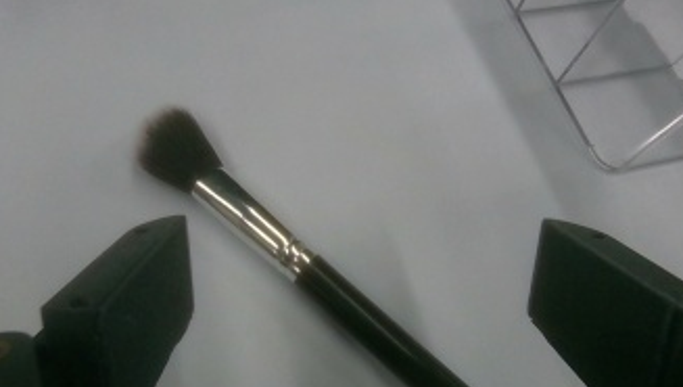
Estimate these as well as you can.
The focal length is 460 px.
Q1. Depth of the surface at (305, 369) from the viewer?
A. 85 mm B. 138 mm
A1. B.

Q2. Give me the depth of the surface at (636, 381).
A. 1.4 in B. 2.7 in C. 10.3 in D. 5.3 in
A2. B.

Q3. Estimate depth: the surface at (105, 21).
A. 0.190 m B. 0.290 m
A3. A.

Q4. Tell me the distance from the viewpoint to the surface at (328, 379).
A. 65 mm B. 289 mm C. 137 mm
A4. C.

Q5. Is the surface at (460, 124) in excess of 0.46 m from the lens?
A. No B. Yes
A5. A.

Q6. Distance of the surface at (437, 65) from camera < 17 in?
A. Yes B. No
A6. A.

